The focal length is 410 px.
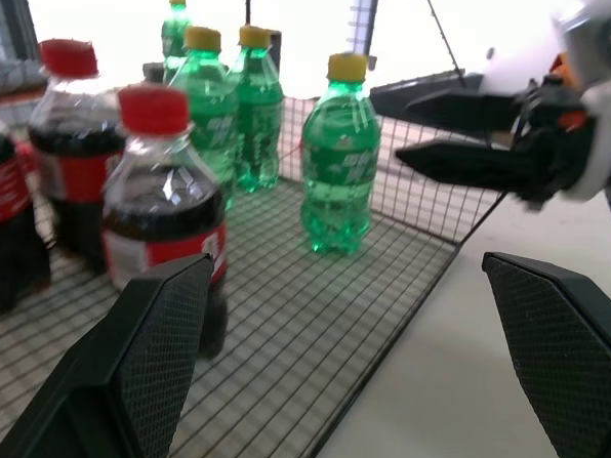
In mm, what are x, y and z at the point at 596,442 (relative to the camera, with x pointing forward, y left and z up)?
(62, -45, -33)

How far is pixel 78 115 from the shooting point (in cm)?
24.7

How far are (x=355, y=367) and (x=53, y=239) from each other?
23.4 centimetres

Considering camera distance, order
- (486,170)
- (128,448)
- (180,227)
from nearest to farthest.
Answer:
(128,448) → (180,227) → (486,170)

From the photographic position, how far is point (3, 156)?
22.4cm

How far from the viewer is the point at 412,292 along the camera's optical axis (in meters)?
0.32

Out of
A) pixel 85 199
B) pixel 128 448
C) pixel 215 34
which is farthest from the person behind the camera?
pixel 215 34

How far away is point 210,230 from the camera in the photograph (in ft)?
0.67

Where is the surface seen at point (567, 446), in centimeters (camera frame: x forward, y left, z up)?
(7.0, -4.6, -3.8)

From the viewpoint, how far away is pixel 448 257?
366 millimetres

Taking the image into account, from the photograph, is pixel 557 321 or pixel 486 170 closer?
pixel 557 321

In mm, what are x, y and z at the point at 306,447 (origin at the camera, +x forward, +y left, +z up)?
(208, 0, -113)

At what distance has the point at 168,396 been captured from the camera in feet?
0.24

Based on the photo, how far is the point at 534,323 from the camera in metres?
0.08

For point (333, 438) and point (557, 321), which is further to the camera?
point (333, 438)

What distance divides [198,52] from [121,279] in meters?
0.20

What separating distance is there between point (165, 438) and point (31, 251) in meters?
0.23

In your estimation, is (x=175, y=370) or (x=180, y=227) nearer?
(x=175, y=370)

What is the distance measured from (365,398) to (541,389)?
174 mm

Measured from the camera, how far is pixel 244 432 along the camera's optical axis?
0.697ft

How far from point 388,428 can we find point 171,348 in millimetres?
184

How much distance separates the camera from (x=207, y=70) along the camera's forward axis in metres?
0.33
